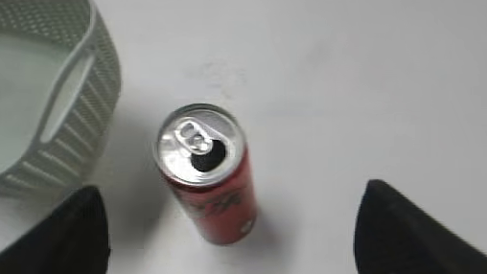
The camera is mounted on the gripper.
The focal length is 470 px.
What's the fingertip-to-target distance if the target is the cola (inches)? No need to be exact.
About 6 inches.
